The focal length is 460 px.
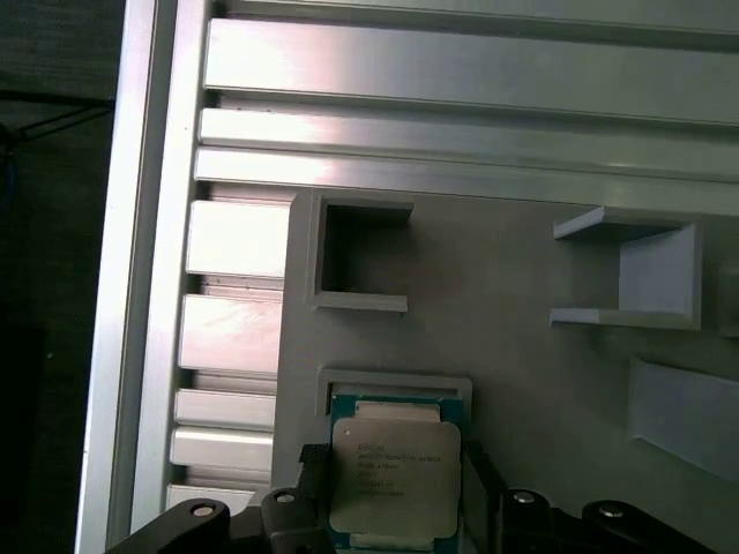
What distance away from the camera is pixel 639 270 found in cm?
17.1

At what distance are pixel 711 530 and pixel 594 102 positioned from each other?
0.593ft

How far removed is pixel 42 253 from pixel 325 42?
1126 mm

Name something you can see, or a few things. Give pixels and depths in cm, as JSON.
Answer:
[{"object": "shiny silver square cpu", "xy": [395, 473], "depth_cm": 15.0}]

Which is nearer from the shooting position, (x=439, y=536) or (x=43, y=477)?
(x=439, y=536)

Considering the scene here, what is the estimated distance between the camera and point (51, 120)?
0.97 m

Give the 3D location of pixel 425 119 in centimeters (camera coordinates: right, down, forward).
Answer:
(2.5, -6.9, 19.6)

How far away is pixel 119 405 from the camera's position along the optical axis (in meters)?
0.19

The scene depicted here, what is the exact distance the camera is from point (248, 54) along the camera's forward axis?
196mm

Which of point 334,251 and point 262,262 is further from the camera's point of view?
point 262,262

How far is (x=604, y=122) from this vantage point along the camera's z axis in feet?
0.64

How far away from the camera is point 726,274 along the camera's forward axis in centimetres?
18.3

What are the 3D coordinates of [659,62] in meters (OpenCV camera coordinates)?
(0.125, -0.094, 0.194)

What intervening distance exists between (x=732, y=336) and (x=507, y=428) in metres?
0.10

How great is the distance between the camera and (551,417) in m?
0.18

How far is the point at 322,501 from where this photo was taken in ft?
0.42

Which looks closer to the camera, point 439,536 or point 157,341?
point 439,536

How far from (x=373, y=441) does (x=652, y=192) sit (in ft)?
0.51
